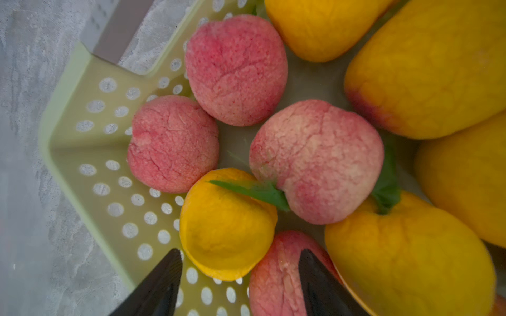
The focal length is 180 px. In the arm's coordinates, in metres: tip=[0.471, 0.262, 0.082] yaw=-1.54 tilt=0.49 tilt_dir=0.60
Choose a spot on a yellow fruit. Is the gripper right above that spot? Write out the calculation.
Yellow fruit: at (227, 224)
Going straight down, the gripper lands at: (245, 254)
Offset right in the picture ≈ -0.010 m
Offset up in the picture ≈ 0.016 m
Picture right, in the arm's axes = (cos(yaw), sin(yaw)) = (cos(-1.54), sin(-1.54)) = (0.031, -1.000)
Picture up, in the arm's axes = (-sin(yaw), cos(yaw)) = (1.000, 0.031)
Move = offset right * picture right + offset up * picture up = -0.010 * (0.031, -1.000) + 0.016 * (1.000, 0.031) = (0.016, 0.010) m
Goal = tip + move = (0.471, 0.262) + (0.016, 0.010) = (0.487, 0.272) m
Distance to move = sqrt(0.016^2 + 0.010^2) = 0.019 m
Lined up (within 0.02 m)? 0.019 < 0.02, so yes
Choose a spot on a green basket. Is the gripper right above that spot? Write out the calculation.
Green basket: at (90, 142)
Going straight down, the gripper lands at: (245, 254)
Offset right in the picture ≈ -0.101 m
Offset up in the picture ≈ 0.058 m
Picture right, in the arm's axes = (cos(yaw), sin(yaw)) = (cos(-1.54), sin(-1.54)) = (0.031, -1.000)
Picture up, in the arm's axes = (-sin(yaw), cos(yaw)) = (1.000, 0.031)
Move = offset right * picture right + offset up * picture up = -0.101 * (0.031, -1.000) + 0.058 * (1.000, 0.031) = (0.055, 0.103) m
Goal = tip + move = (0.471, 0.262) + (0.055, 0.103) = (0.526, 0.365) m
Distance to move = sqrt(0.055^2 + 0.103^2) = 0.117 m
Lined up (within 0.02 m)? 0.117 >= 0.02, so no
